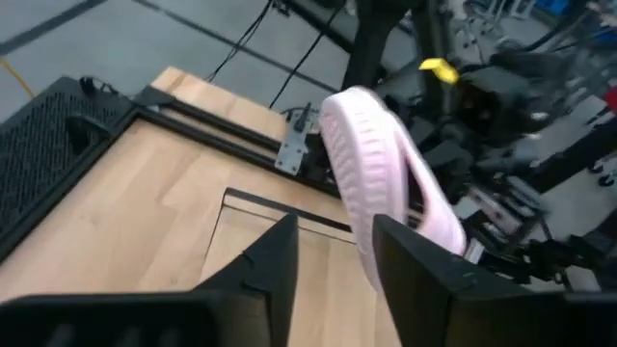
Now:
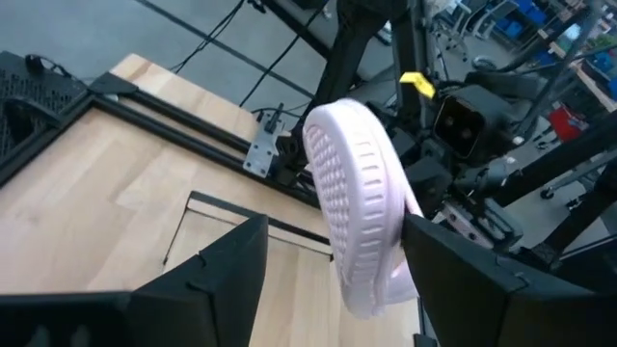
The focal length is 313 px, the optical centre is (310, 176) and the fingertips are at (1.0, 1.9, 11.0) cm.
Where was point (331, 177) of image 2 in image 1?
[345, 166]
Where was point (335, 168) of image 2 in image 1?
[347, 156]
